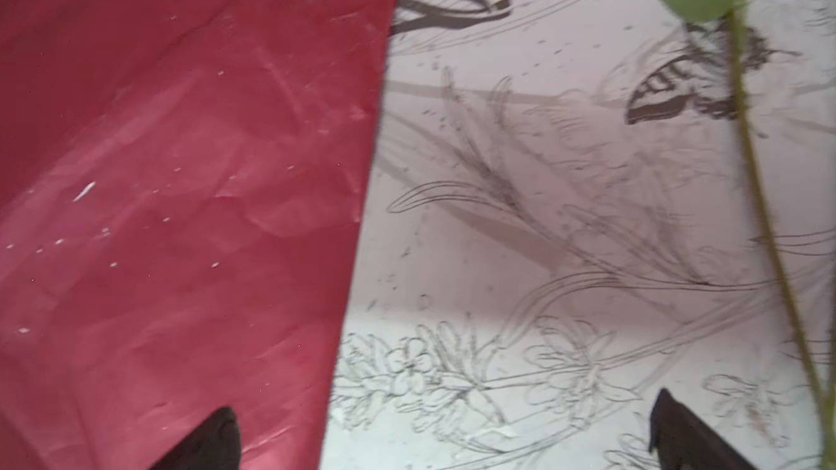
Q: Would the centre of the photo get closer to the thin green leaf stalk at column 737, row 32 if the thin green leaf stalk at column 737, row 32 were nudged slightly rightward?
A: No
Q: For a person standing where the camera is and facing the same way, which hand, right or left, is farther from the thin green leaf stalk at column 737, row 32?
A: Left
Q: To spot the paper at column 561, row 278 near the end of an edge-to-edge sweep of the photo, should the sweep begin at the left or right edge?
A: Left
